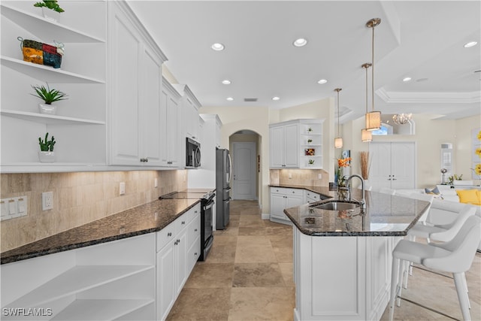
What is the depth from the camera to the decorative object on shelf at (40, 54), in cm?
126.3
